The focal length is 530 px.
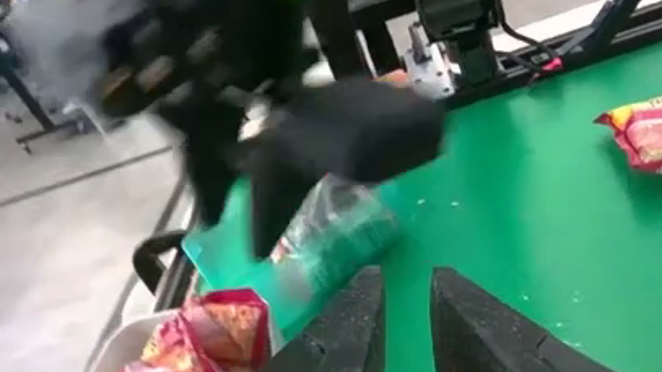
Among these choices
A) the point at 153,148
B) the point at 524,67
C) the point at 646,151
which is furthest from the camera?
the point at 153,148

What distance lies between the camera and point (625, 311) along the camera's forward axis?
342 millimetres

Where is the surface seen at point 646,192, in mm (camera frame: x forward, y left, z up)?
(419, -260, -5)

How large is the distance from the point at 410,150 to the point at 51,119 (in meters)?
4.58

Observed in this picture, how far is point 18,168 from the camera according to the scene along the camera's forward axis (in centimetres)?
395.9

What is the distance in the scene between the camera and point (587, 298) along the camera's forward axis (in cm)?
36.2

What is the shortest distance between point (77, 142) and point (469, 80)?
3.85 metres

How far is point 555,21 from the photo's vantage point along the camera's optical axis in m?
0.71

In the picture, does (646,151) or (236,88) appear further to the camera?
(646,151)

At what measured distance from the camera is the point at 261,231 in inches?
9.54

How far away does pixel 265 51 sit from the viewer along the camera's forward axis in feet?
0.68

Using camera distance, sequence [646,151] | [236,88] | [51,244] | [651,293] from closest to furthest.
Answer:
[236,88] < [651,293] < [646,151] < [51,244]

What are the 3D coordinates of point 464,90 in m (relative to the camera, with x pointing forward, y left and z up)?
(0.641, -0.164, 0.118)

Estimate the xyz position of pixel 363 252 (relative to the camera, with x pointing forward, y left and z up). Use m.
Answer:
(0.476, -0.030, -0.060)

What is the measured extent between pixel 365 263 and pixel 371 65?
0.68 meters

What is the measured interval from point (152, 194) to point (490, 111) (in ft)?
8.10

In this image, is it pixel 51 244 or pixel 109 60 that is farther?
pixel 51 244

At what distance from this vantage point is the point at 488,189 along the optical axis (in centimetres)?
49.8

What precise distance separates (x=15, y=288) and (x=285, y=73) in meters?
2.77

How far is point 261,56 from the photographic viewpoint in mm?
208

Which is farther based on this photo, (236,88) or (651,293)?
(651,293)

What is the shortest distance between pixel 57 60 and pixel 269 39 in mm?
74

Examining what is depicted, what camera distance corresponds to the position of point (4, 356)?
2.11 meters
